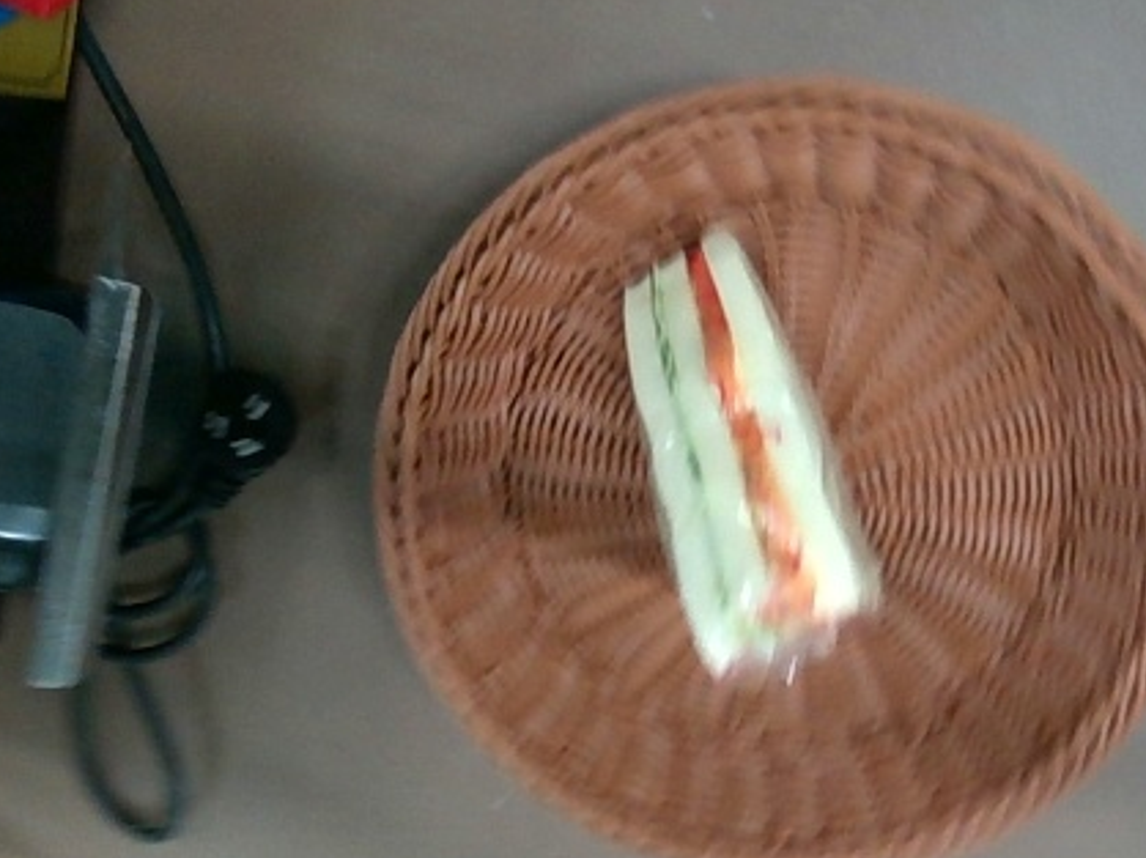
depth at the sandwich: 12.9 in
the basket - width: 11.4 in
distance between the sandwich at x=747, y=459 and the basket at x=1032, y=634: 6.2 in
lens-to-basket distance: 16.3 in
